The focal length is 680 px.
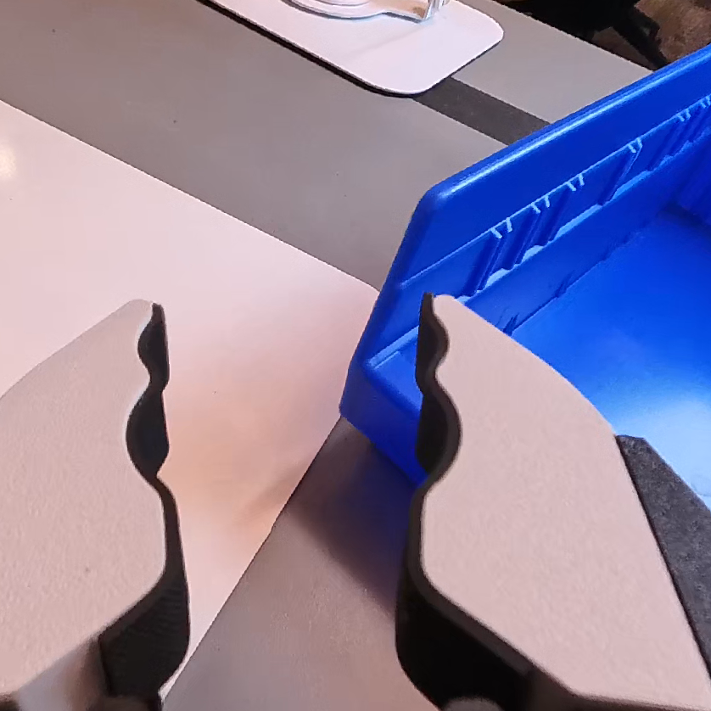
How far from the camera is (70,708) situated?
6.3cm

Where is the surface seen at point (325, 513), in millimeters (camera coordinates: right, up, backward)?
(-11, -51, -222)

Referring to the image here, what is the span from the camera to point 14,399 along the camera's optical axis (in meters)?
0.10

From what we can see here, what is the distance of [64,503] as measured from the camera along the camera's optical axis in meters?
0.08

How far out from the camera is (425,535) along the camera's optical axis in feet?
0.26

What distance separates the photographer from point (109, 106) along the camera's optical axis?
1.108 ft

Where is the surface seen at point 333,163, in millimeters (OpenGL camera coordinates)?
(-14, 100, -353)

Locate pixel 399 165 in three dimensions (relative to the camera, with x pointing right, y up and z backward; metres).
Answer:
(0.021, 0.101, -0.366)

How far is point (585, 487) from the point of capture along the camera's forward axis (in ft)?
0.29

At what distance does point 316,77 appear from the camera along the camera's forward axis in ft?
1.33

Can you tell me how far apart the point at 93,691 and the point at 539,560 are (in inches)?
1.89

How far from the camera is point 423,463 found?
0.11 metres

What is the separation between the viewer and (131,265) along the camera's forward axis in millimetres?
271
